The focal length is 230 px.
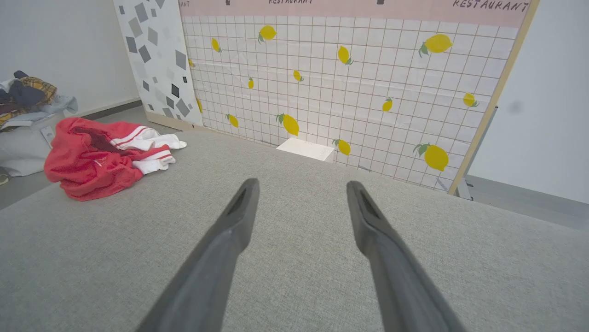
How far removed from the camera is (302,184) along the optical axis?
370 millimetres

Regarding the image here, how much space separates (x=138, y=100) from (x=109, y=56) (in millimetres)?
360

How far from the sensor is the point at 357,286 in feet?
0.725

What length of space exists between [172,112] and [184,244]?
53.51 inches

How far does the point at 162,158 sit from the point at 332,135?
693 millimetres

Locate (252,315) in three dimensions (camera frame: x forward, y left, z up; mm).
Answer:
(199, 37, -133)

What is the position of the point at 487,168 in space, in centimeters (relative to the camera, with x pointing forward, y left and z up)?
(89.6, -78.0, -1.3)

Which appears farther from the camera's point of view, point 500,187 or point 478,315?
point 500,187

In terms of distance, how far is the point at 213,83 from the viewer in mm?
1133

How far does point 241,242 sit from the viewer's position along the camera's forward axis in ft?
0.283

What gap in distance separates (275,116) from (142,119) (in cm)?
115.2

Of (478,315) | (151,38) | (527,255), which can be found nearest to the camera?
(478,315)

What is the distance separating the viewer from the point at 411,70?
718 mm

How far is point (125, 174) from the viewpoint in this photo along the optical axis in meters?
0.342

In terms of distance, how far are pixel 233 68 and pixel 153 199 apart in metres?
0.860

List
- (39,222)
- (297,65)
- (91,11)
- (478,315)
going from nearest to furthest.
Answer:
(478,315) → (39,222) → (297,65) → (91,11)

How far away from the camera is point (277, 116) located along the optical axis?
1044mm

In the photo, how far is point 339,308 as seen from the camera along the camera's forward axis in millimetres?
205

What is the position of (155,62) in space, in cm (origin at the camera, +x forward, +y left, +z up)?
(124.4, 77.2, 57.6)

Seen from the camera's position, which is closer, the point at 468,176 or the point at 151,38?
the point at 468,176

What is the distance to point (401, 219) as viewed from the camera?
30.4cm

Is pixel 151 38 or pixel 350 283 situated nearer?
pixel 350 283

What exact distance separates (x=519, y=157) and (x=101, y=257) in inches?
48.05
